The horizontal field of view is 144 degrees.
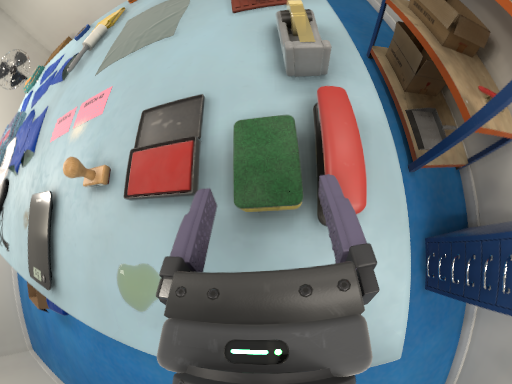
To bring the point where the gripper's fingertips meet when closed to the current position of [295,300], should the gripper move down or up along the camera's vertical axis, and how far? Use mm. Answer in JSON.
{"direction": "down", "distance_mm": 35}

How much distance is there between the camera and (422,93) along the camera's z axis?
0.836 metres

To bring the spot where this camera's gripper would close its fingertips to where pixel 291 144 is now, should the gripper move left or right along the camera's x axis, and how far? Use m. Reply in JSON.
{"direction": "right", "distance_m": 0.028}

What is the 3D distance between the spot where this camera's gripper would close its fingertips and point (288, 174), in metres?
0.062

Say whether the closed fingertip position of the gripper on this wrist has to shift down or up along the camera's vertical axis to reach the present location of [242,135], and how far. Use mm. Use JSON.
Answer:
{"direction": "up", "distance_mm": 57}

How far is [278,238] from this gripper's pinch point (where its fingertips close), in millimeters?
91

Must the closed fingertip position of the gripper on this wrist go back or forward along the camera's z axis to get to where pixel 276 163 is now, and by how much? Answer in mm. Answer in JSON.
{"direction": "forward", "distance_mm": 59}

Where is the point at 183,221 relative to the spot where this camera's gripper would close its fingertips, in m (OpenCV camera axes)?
(-0.047, 0.017, -0.022)

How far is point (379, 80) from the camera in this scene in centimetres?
101.4

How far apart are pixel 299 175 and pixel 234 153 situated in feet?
0.221

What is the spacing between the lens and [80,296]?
0.231 meters

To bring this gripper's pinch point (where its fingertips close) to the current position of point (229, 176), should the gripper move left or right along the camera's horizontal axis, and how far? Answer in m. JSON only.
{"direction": "left", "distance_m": 0.036}

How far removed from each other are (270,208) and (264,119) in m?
0.092

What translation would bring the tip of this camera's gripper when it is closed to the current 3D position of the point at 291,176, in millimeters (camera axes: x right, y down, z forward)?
(27, -14, 54)

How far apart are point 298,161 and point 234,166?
6.2cm

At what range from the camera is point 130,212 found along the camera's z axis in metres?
0.243

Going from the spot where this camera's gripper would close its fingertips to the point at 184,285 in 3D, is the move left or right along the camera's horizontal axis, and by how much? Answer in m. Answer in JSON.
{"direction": "left", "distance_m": 0.033}

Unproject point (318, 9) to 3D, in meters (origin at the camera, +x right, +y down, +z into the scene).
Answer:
(0.127, -0.371, 0.281)

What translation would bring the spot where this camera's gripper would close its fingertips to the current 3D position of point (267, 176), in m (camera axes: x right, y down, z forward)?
(0.005, -0.014, 0.058)

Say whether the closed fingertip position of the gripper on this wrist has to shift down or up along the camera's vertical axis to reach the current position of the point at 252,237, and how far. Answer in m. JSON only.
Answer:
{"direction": "down", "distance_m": 0.048}
